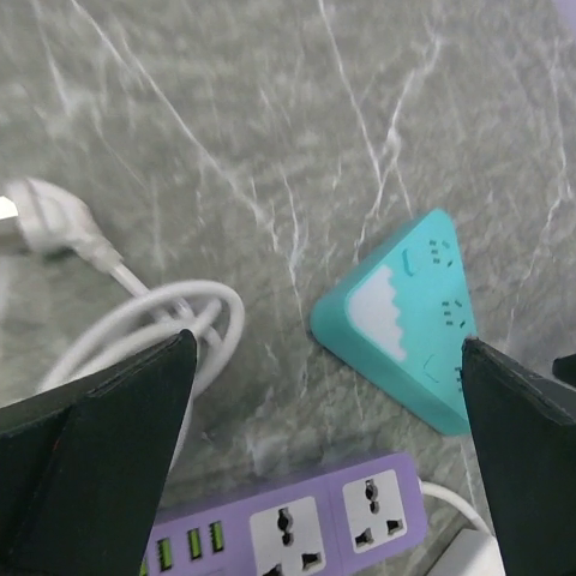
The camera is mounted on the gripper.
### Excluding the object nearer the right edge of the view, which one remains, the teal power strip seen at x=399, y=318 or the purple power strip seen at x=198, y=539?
the purple power strip

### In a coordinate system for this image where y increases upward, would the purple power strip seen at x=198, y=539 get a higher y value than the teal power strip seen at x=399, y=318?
no

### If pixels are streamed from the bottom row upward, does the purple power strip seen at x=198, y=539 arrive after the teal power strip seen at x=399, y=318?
no

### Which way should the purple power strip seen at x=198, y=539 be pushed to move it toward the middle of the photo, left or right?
right

